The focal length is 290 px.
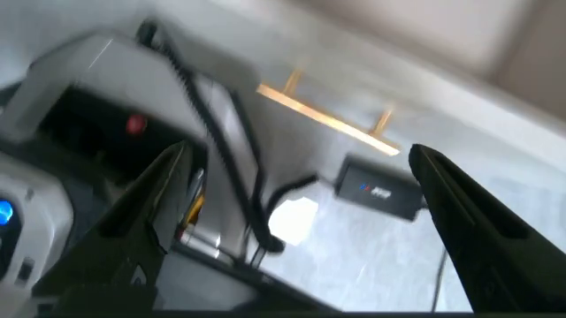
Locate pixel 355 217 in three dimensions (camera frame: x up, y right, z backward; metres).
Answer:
(-0.166, 0.203, -0.794)

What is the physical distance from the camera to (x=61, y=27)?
0.727 metres

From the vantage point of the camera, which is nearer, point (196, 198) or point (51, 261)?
point (51, 261)

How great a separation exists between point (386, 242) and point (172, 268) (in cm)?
65.1

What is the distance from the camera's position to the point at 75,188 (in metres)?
0.326

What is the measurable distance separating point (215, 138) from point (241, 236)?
187mm

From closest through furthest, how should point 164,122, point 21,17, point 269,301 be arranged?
point 269,301 → point 164,122 → point 21,17

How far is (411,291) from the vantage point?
2.753ft

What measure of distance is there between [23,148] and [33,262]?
132mm

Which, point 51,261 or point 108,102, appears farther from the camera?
point 108,102

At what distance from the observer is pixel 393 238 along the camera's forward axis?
2.630ft

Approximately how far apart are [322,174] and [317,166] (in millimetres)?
26

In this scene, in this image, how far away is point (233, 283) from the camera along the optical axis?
1.019 feet

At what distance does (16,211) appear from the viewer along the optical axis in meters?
0.312

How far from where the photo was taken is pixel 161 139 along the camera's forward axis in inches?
20.40

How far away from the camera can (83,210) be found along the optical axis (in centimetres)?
32.8

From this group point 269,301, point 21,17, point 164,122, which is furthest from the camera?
point 21,17

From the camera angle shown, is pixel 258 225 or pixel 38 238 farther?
pixel 258 225

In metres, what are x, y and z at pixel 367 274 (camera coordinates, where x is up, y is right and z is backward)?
(-0.339, 0.248, -0.833)

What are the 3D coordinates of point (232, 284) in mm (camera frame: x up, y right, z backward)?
(-138, -54, -311)

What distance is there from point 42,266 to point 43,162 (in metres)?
0.116

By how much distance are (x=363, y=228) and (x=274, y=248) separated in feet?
1.103

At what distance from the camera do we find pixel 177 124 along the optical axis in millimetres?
509
